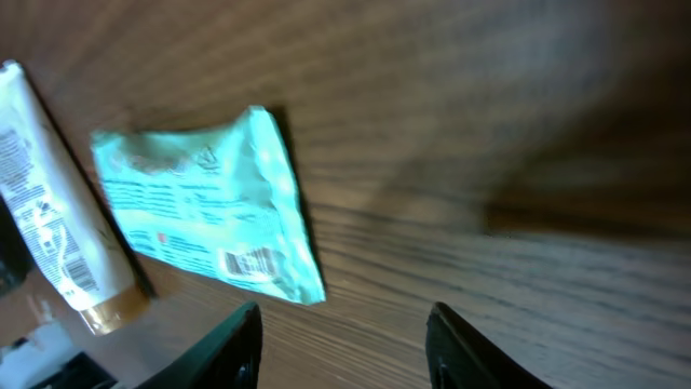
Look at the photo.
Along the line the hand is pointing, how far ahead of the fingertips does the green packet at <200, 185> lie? 0.076m
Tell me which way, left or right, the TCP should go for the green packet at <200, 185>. left
